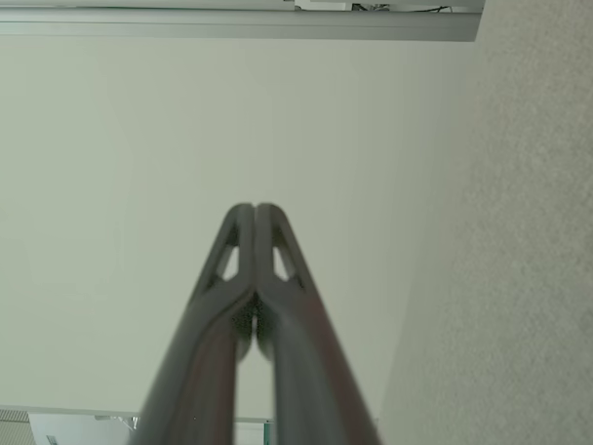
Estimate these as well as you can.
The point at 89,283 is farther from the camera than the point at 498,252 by 63.8cm.
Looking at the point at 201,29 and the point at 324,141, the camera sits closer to the point at 201,29.
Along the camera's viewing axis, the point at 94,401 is 118.6cm out.
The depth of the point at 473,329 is 33.0cm.
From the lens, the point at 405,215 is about 83.6cm away.
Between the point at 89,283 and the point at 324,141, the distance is 55.5cm.
